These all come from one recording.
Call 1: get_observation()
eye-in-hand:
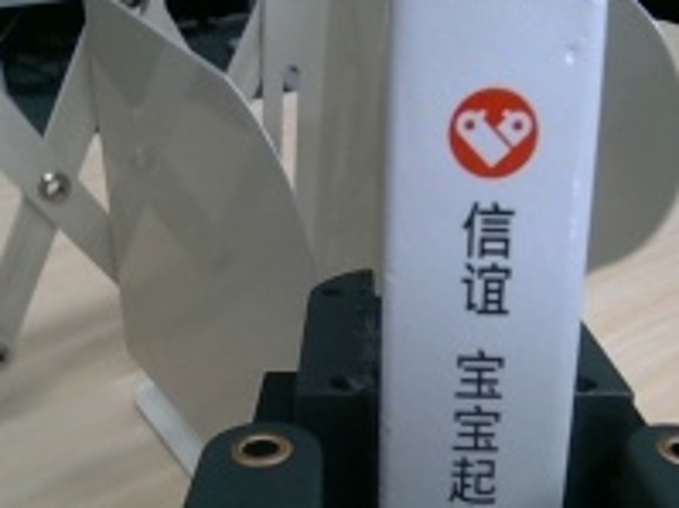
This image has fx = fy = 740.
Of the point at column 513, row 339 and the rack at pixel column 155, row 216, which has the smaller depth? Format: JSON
{"result": "point at column 513, row 339"}
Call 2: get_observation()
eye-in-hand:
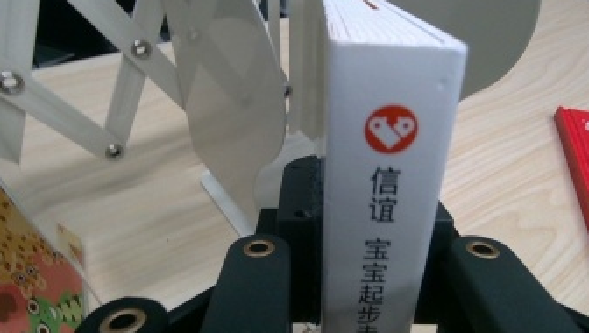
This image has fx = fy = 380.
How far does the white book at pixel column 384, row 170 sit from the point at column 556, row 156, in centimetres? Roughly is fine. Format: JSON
{"result_cm": 29}
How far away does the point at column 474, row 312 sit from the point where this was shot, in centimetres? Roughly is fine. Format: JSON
{"result_cm": 6}
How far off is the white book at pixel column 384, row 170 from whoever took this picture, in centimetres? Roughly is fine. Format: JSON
{"result_cm": 6}
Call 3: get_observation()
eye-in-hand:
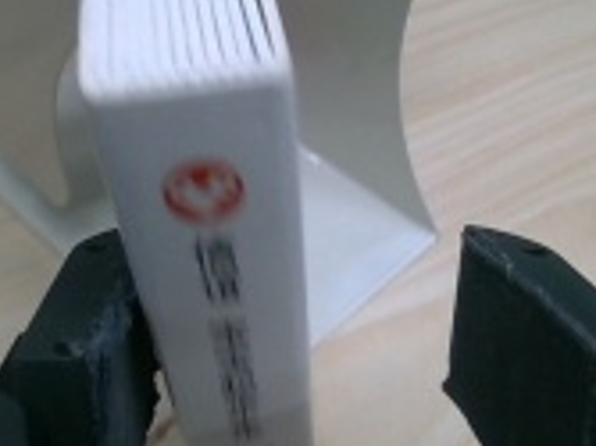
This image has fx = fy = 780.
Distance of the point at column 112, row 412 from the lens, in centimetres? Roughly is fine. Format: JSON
{"result_cm": 7}
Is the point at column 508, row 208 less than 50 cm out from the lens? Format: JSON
{"result": true}
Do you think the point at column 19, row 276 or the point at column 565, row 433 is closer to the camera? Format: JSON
{"result": "point at column 565, row 433"}
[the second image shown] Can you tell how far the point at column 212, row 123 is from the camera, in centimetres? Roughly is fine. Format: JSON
{"result_cm": 20}
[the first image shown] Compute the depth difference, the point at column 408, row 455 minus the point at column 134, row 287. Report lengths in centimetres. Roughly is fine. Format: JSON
{"result_cm": -18}
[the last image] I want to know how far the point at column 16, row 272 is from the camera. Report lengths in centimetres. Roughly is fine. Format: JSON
{"result_cm": 20}
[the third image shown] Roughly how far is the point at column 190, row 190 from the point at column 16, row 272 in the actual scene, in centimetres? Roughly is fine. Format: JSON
{"result_cm": 16}
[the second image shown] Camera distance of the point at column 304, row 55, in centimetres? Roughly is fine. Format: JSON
{"result_cm": 24}
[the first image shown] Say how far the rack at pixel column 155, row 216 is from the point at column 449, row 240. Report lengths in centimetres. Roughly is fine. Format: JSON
{"result_cm": 16}
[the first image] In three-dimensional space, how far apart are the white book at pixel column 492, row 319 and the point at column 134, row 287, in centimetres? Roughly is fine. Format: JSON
{"result_cm": 20}
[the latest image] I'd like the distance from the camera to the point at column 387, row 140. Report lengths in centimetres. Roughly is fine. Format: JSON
{"result_cm": 21}
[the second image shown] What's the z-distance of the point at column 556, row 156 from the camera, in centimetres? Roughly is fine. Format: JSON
{"result_cm": 28}
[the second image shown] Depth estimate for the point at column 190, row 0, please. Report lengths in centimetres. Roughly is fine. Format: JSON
{"result_cm": 15}
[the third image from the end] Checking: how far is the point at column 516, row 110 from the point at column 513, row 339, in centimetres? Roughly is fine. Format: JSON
{"result_cm": 2}
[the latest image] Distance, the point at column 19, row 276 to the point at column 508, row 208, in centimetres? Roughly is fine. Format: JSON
{"result_cm": 15}
